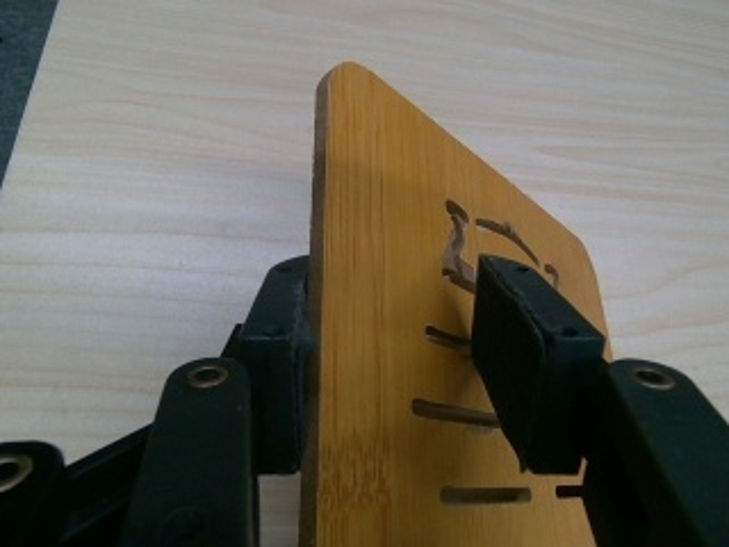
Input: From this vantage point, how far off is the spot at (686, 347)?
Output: 19.2 centimeters.
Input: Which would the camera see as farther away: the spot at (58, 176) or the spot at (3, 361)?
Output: The spot at (58, 176).
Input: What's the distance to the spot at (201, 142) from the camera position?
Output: 18.5 centimeters.
